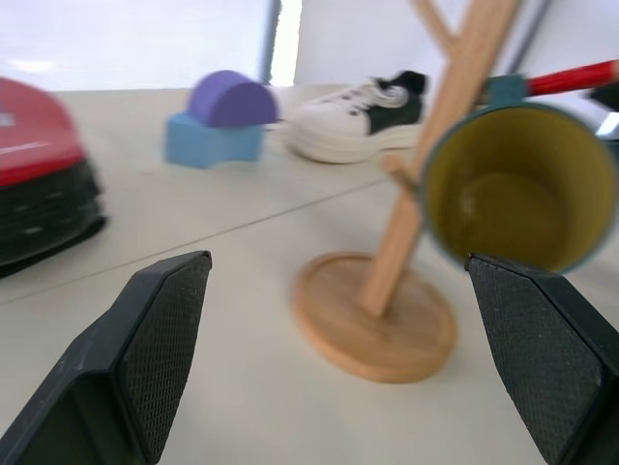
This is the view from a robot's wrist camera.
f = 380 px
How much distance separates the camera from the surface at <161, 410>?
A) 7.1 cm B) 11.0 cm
A
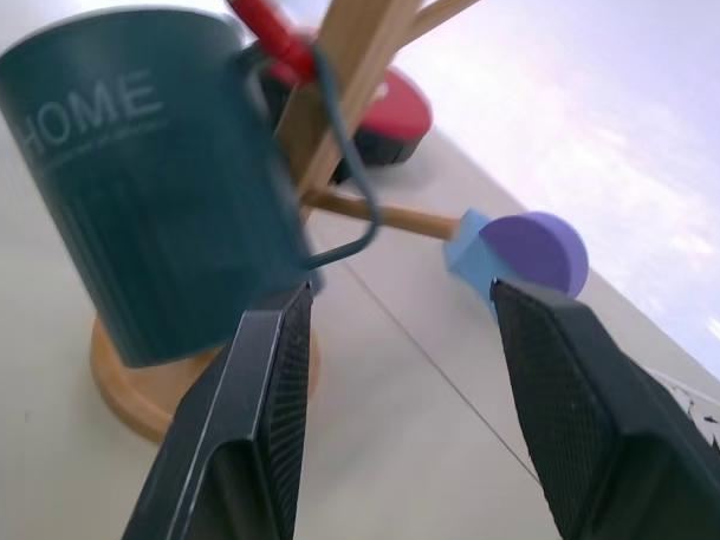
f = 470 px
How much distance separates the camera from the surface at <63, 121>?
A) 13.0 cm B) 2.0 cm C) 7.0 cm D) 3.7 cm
A
